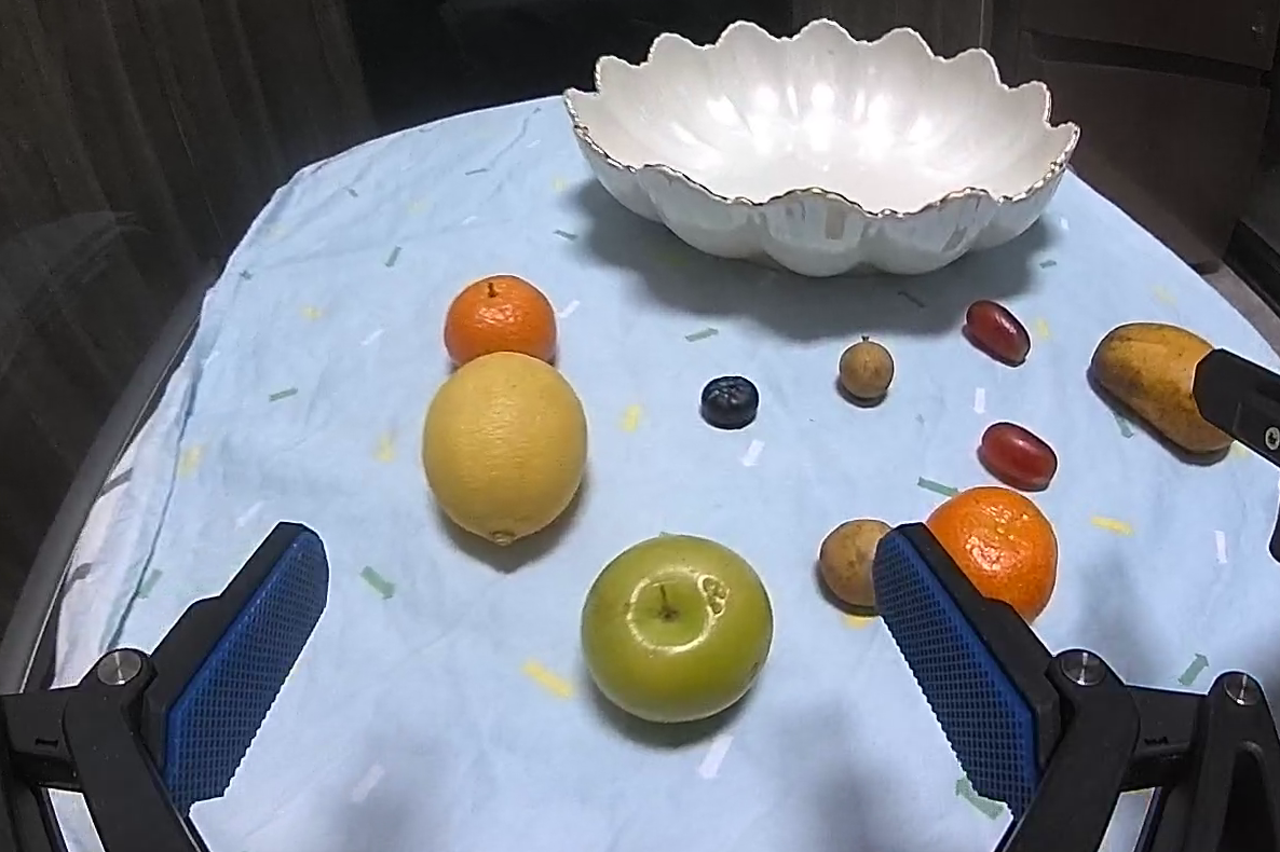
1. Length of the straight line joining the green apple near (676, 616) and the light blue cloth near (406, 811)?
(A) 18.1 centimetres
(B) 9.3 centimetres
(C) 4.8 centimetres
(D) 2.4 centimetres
B
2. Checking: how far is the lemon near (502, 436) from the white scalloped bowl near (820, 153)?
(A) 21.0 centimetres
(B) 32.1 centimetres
B
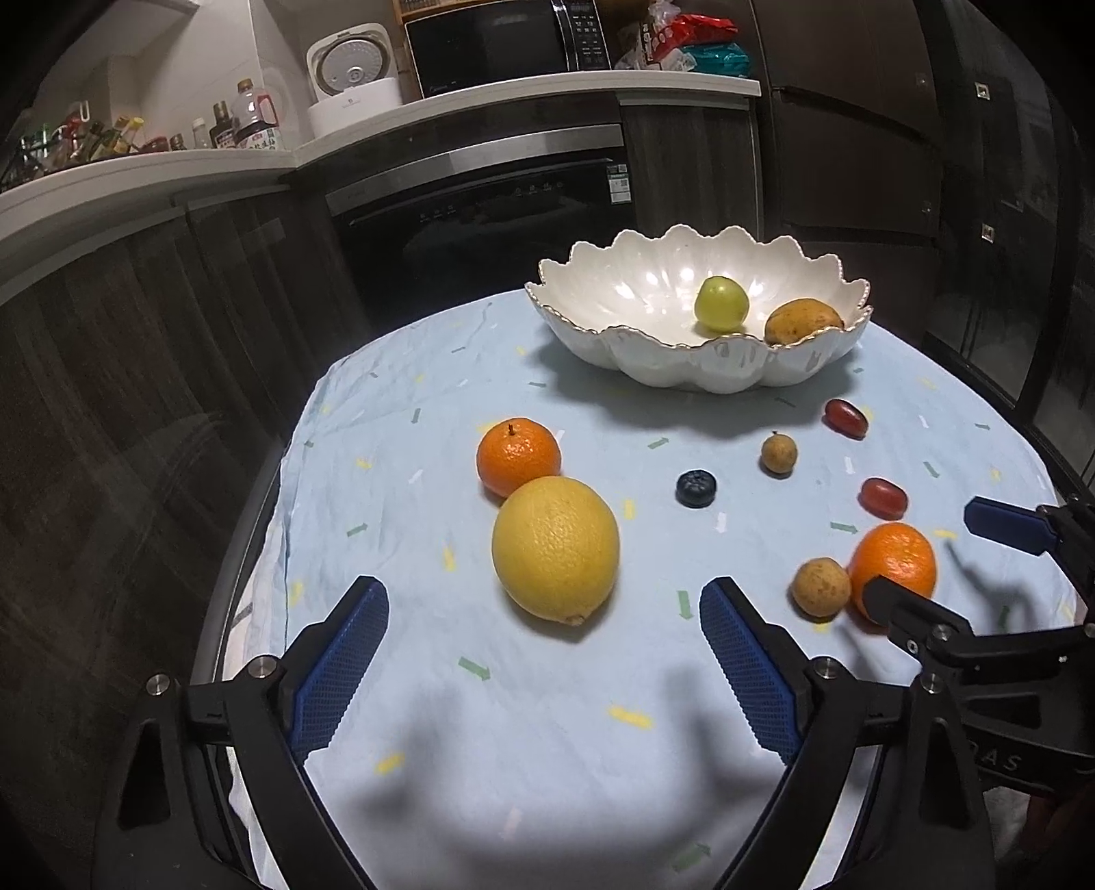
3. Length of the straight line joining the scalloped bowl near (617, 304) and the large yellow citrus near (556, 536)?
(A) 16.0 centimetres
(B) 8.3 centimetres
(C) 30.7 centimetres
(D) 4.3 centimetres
C
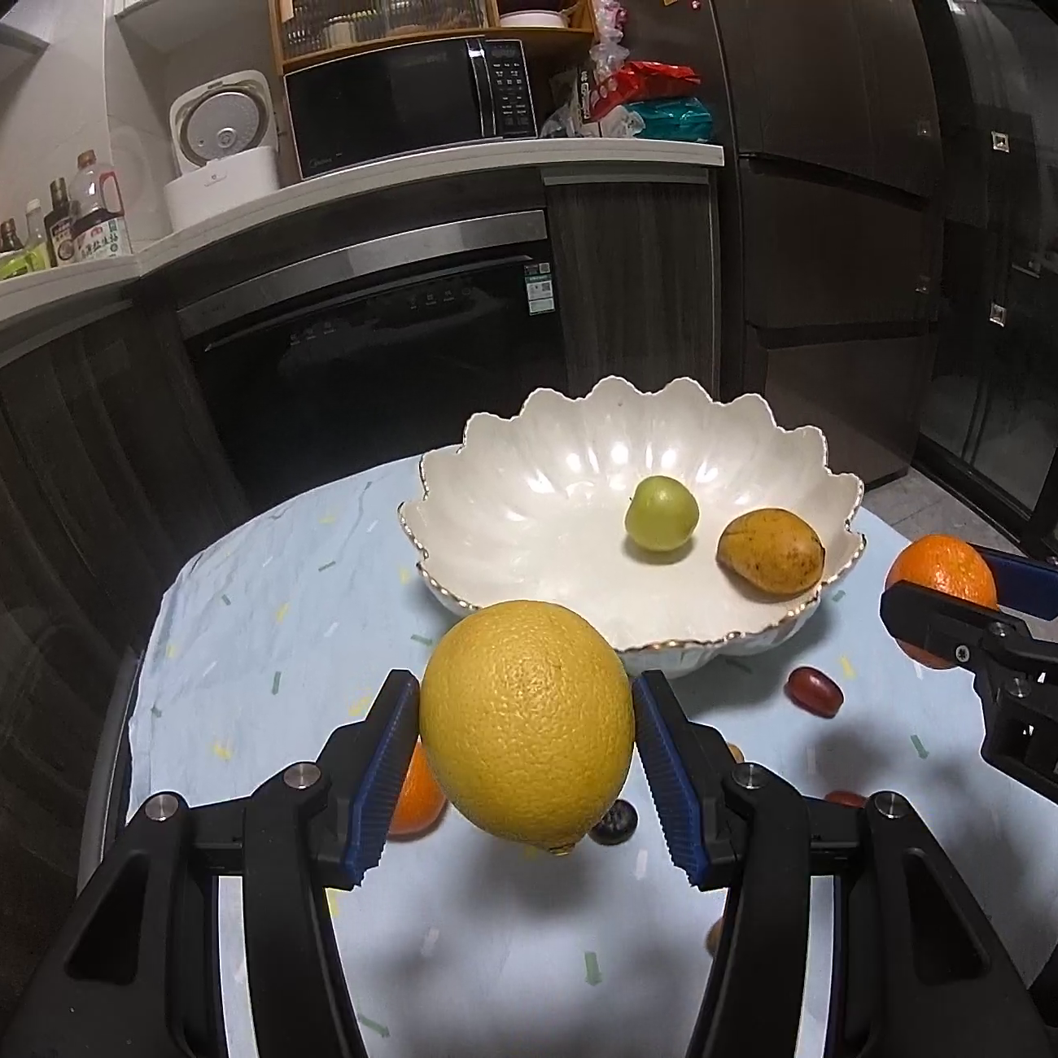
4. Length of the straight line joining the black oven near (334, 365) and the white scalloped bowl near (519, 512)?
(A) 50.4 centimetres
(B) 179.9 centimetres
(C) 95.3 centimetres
A
